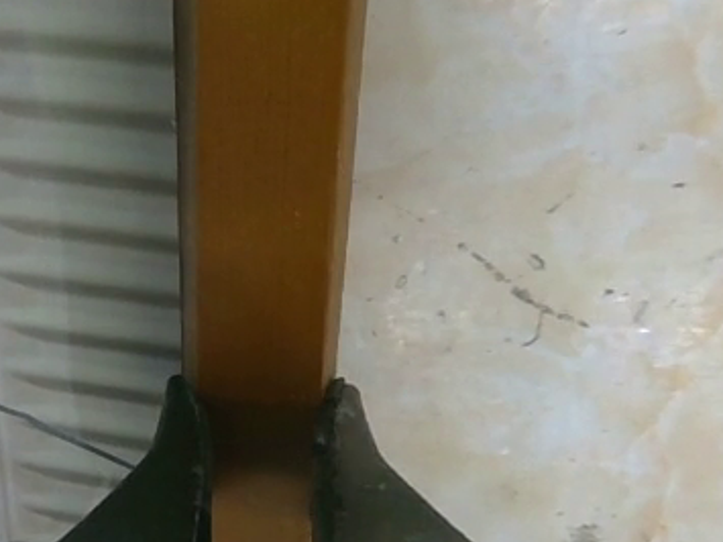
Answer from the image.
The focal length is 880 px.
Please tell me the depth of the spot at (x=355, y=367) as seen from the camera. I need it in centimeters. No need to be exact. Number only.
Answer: 19
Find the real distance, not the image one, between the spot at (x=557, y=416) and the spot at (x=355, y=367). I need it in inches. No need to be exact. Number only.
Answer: 2
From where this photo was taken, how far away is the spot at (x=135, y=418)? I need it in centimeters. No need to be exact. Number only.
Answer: 20
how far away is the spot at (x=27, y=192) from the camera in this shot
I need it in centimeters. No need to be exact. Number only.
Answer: 17
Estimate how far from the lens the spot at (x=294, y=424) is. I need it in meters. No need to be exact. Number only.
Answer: 0.13
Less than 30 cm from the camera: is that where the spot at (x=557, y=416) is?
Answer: yes
